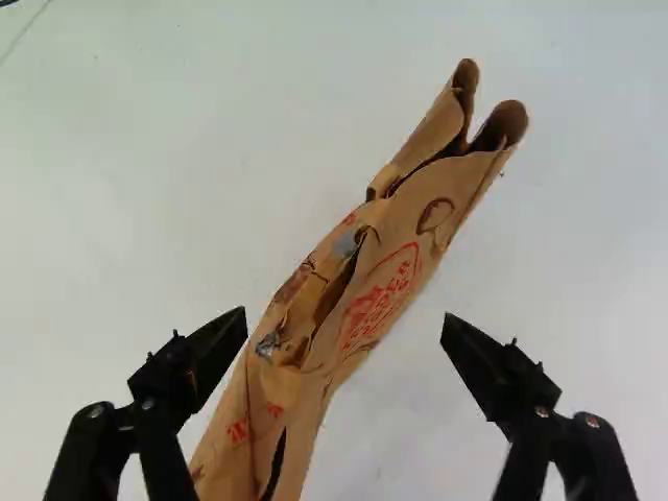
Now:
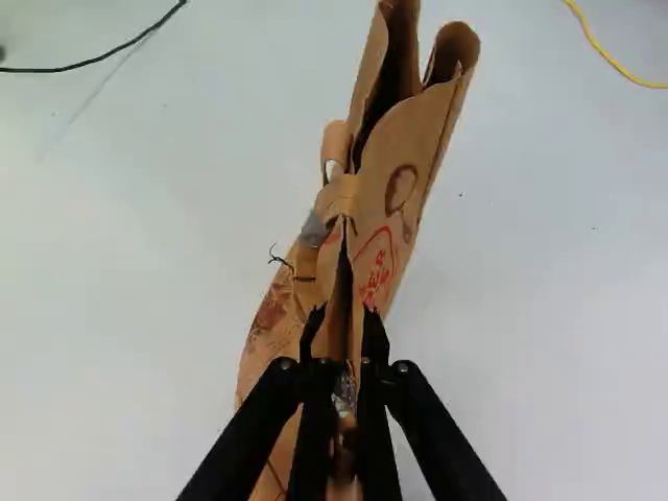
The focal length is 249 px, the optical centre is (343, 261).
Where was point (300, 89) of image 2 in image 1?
[274, 23]
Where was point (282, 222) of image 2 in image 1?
[250, 215]
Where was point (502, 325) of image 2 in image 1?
[559, 357]
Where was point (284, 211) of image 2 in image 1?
[252, 199]
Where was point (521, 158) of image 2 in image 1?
[584, 121]
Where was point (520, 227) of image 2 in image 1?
[584, 218]
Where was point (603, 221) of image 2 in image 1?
out of view
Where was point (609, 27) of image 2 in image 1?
out of view
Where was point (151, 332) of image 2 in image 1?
[73, 372]
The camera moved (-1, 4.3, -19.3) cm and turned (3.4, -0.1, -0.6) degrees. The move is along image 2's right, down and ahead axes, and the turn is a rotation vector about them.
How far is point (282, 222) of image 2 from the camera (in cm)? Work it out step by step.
Match in image 1: (250, 215)
Lens distortion: small
With the camera's turn undone = (250, 215) rotated by (-3.4, 0.1, 0.6) degrees = (252, 229)
Shift in x = 252 - 282 = -30 px
Pixels from centre = 252 - 343 = -91 px
Depth = (focal length * move right - pixels from centre * move ahead) / shift = (249 * (-1) - (-91) * (-19.3)) / (-30) = (-249 - 1756.3) / (-30) = -2005.3 / (-30) = 66.8 cm
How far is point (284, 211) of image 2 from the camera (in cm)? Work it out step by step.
Match in image 1: (252, 199)
Lens distortion: small
With the camera's turn undone = (252, 199) rotated by (-3.4, 0.1, 0.6) degrees = (254, 214)
Shift in x = 254 - 284 = -30 px
Pixels from centre = 254 - 343 = -89 px
Depth = (focal length * move right - pixels from centre * move ahead) / shift = (249 * (-1) - (-89) * (-19.3)) / (-30) = (-249 - 1717.7) / (-30) = -1966.7 / (-30) = 65.6 cm
